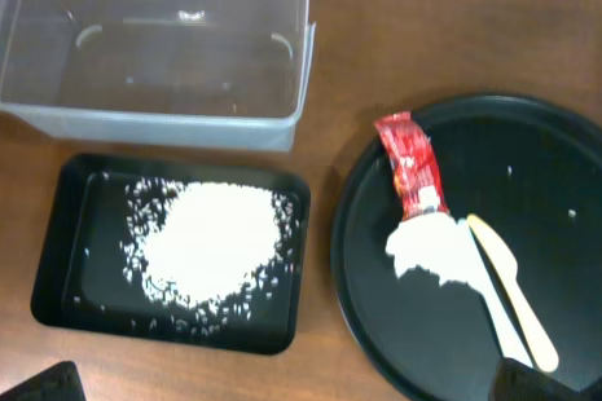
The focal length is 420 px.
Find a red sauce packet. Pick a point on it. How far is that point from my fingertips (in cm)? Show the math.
Where the fingertips would meet: pixel (286, 381), depth ≈ 9.5 cm
Red sauce packet: pixel (405, 140), depth ≈ 45.0 cm
Forward = object depth − fingertip depth = 45.0 − 9.5 = 35.5 cm
Right of the fingertips ≈ 12.5 cm
Down from the fingertips ≈ -13.3 cm
Distance = √(forward² + right² + down²) = √(35.5² + 12.5² + (-13.3)²) = 39.9 cm
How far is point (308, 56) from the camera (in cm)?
41.3
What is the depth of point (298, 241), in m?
0.462
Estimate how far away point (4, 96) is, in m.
0.420
